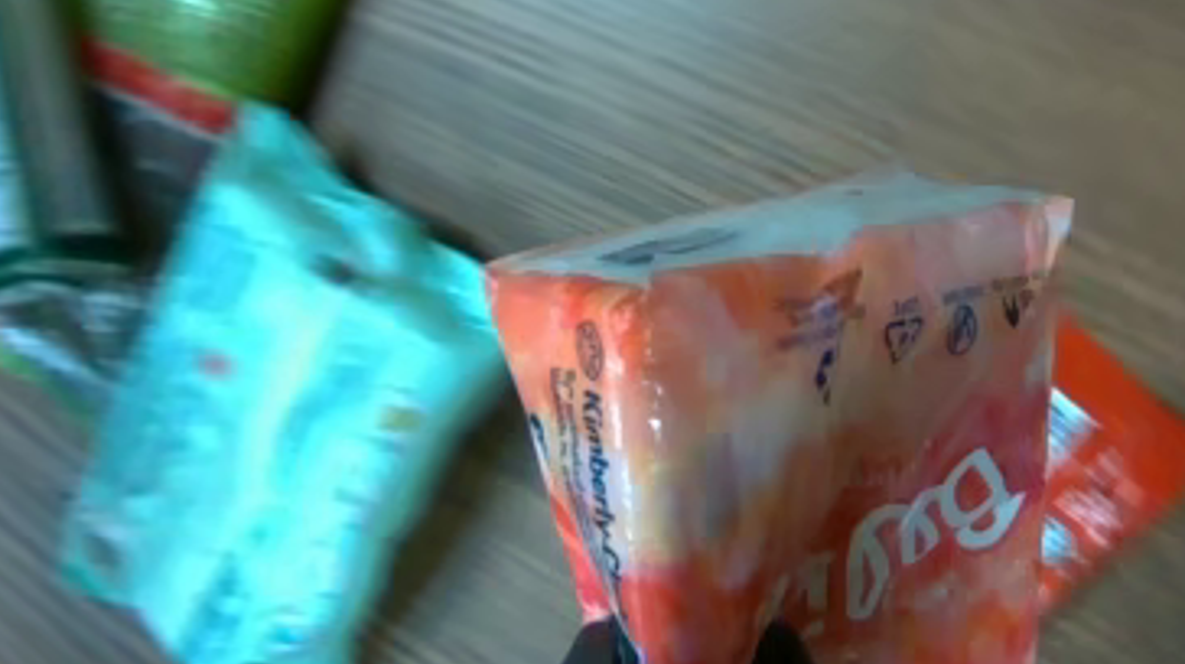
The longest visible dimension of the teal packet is 10.7 centimeters.
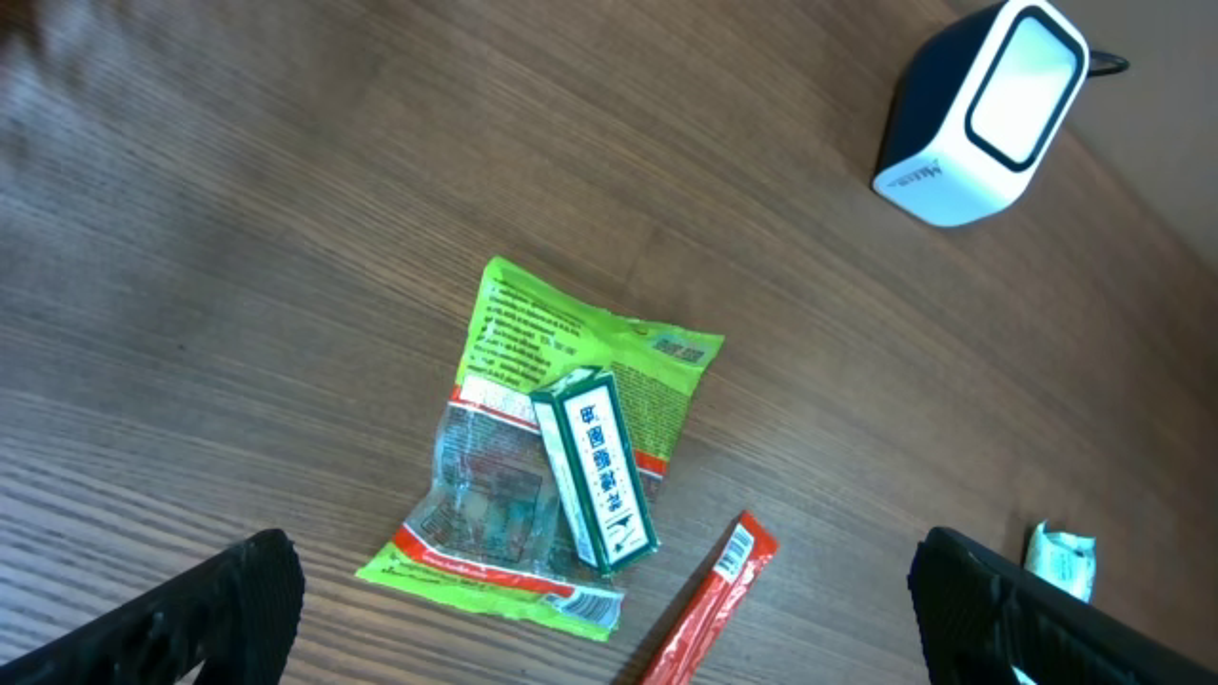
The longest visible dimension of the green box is 9.6 centimeters.
